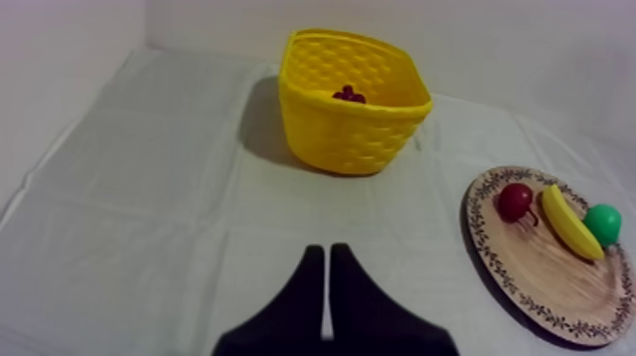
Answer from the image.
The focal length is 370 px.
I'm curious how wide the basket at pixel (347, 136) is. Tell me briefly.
I'd estimate 17.1 centimetres.

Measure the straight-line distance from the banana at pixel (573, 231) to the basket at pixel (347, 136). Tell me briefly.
Around 35.4 centimetres.

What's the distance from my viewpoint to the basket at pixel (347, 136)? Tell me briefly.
Around 41.9 centimetres.

